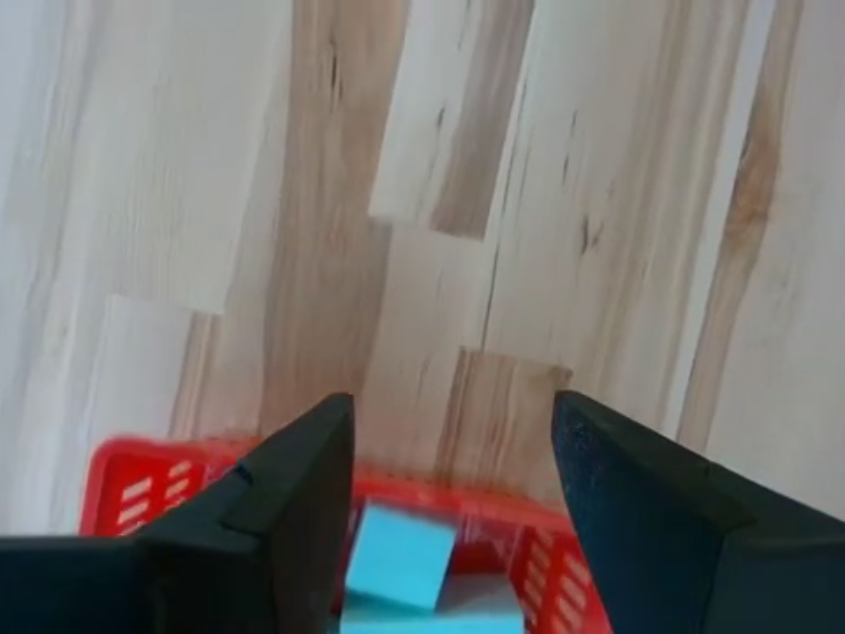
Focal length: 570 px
### How much lateral travel brings the tool tip in line with the red plastic slotted bin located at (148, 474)? (Unit: inches)
3.5 inches left

### How much lateral travel brings the tool tip in line with the block located at (402, 543)? (Unit: inches)
0.5 inches left

### What's the approach distance from the fingertips to the block located at (402, 543)? (Unit: inches)
approx. 1.9 inches

### Ignoring left-right and up-down, how far ahead of the fingers along the tool axis is the red plastic slotted bin? (Unit: inches)
approx. 2.0 inches

